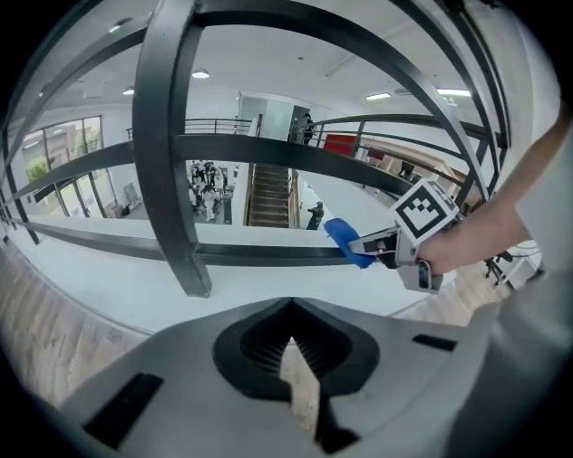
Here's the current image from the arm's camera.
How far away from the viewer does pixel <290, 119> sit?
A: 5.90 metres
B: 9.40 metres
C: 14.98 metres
A

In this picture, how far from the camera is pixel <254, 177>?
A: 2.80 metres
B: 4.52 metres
B

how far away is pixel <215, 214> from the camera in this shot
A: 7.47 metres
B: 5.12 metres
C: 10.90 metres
B

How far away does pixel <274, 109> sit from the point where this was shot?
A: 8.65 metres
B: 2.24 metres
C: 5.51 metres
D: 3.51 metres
C

